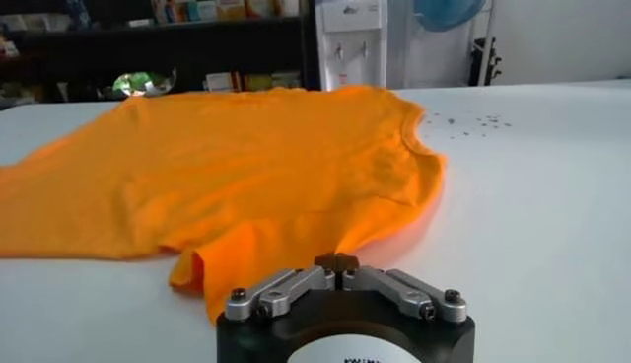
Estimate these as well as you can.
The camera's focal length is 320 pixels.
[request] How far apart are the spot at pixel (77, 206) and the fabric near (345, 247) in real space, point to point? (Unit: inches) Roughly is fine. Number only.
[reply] 11
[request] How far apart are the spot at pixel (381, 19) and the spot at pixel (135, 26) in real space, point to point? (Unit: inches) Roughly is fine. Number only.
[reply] 49
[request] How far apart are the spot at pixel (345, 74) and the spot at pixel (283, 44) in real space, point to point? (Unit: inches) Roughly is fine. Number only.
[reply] 19
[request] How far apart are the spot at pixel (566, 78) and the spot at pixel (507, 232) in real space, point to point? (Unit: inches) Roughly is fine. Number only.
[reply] 78
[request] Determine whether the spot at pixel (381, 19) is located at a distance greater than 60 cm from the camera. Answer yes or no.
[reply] yes
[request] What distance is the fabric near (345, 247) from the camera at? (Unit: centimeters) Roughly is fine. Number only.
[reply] 25
